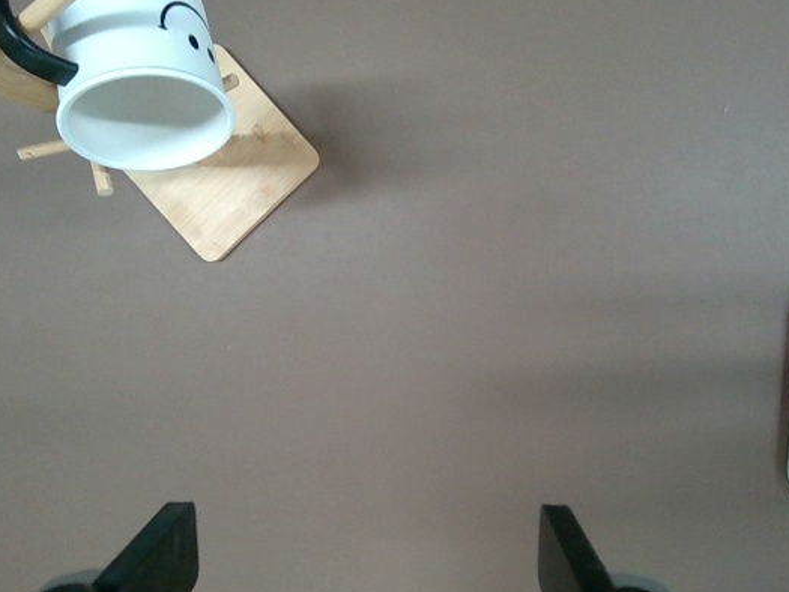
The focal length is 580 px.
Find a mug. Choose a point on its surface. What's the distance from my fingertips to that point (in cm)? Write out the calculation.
Where the fingertips would meet: at (368, 536), depth ~ 16.4 cm
Mug: at (145, 102), depth ~ 35.1 cm
Forward = object depth - fingertip depth = 35.1 - 16.4 = 18.7 cm
Right of the fingertips ~ -14.7 cm
Down from the fingertips ~ -19.2 cm
Distance = sqrt(forward**2 + right**2 + down**2) = sqrt(18.7**2 + (-14.7)**2 + (-19.2)**2) = 30.6 cm
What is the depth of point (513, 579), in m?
0.618
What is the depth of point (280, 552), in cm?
63.6
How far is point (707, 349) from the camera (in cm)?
57.6
